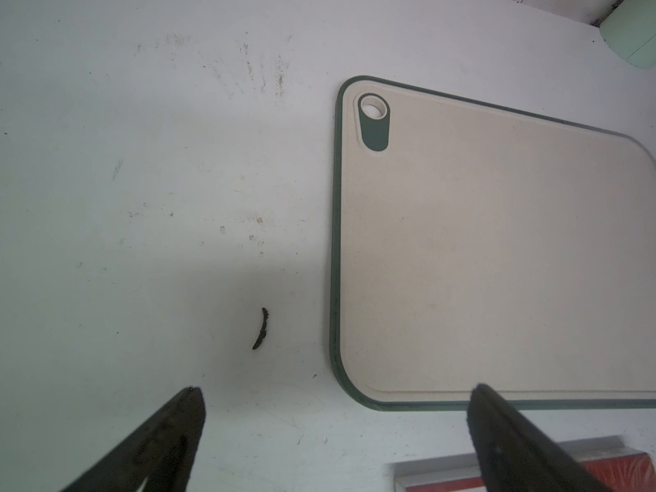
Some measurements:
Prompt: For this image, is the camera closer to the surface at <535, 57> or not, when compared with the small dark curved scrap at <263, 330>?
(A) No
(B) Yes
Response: (A) No

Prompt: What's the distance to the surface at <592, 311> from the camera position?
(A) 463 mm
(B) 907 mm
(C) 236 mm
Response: (C) 236 mm

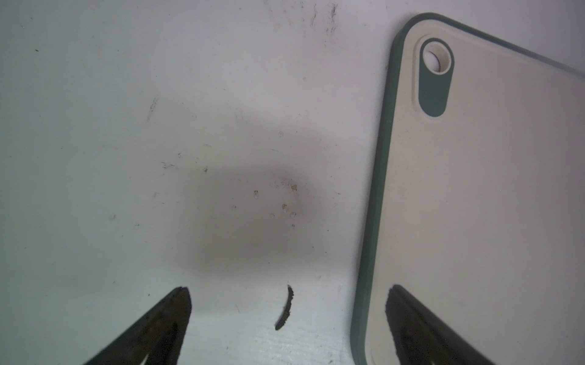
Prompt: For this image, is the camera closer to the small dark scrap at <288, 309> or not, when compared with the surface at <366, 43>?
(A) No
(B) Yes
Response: (B) Yes

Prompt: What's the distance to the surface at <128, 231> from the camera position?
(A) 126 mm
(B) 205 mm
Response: (A) 126 mm

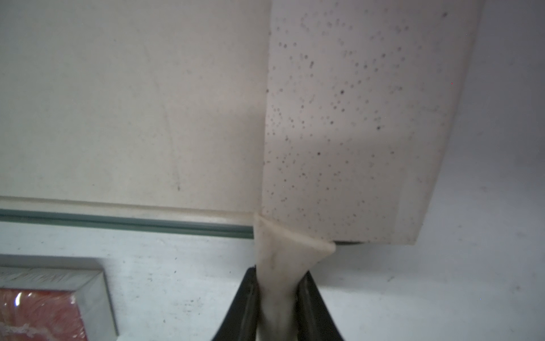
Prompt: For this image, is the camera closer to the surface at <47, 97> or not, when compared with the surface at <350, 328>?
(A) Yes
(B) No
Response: (A) Yes

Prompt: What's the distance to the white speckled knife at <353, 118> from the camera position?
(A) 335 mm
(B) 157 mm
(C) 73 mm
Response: (C) 73 mm

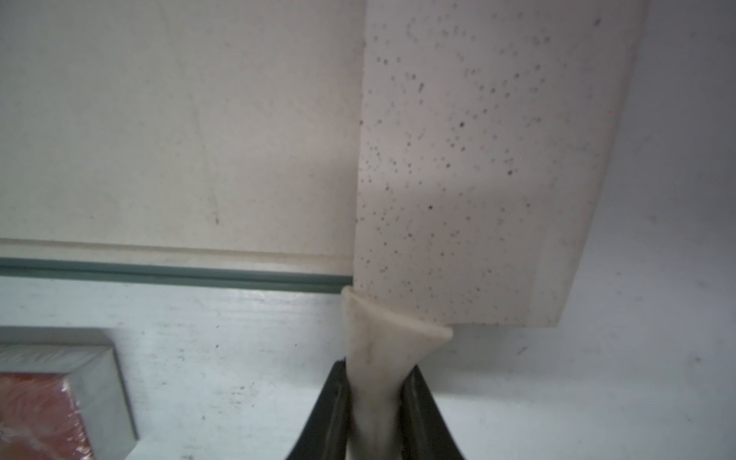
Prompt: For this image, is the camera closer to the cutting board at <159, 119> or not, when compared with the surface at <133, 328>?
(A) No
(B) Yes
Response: (B) Yes

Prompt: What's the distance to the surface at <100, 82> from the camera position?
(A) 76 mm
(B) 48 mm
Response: (A) 76 mm

